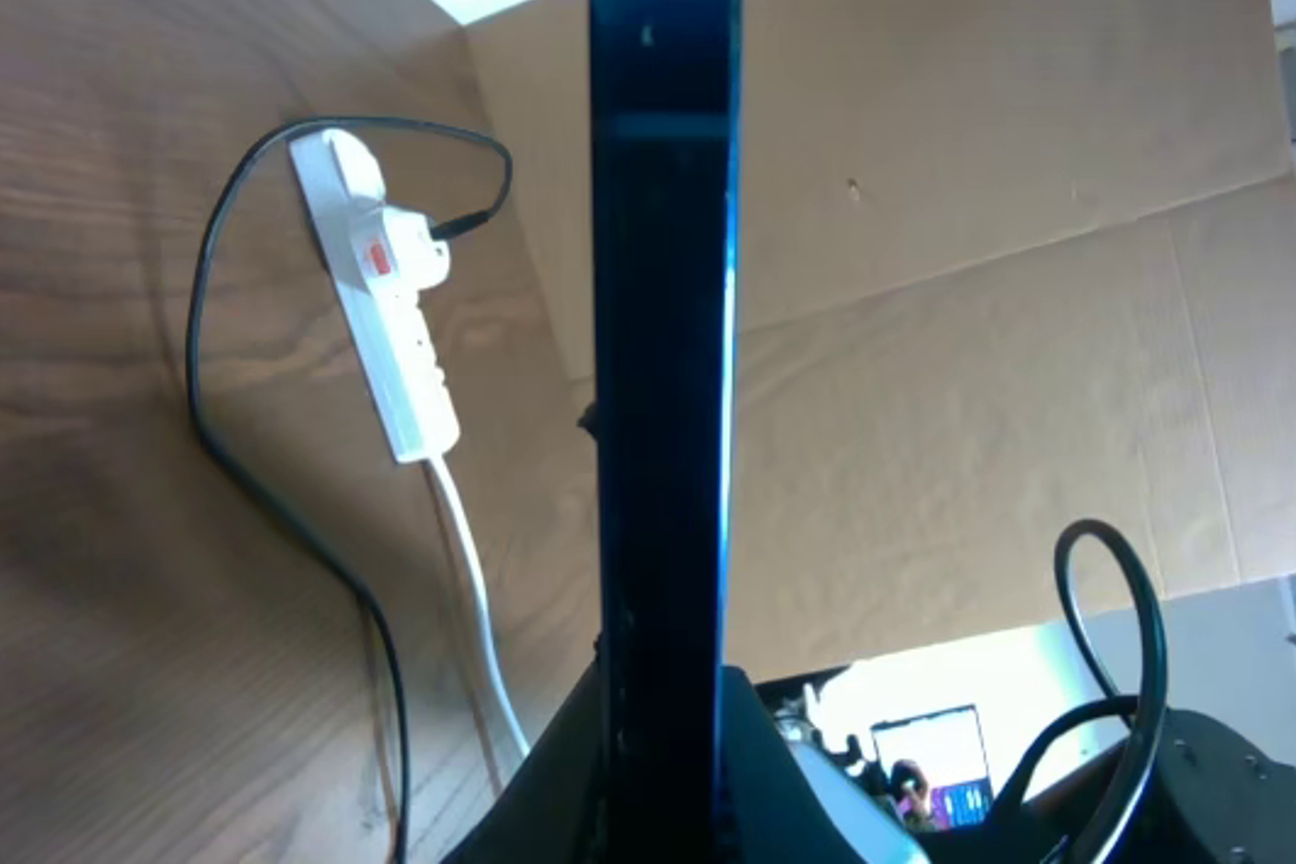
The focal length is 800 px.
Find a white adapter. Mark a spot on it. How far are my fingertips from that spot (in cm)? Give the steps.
Where the fingertips would meet: at (666, 707), depth ≈ 9.5 cm
White adapter: at (389, 262), depth ≈ 46.1 cm
Ahead = object depth - fingertip depth = 46.1 - 9.5 = 36.6 cm
Right of the fingertips ≈ -16.6 cm
Down from the fingertips ≈ -12.9 cm
Total distance = sqrt(ahead^2 + right^2 + down^2) = sqrt(36.6^2 + (-16.6)^2 + (-12.9)^2) = 42.2 cm
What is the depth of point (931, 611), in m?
0.932
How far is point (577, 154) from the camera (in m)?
0.903
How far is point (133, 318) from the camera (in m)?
0.324
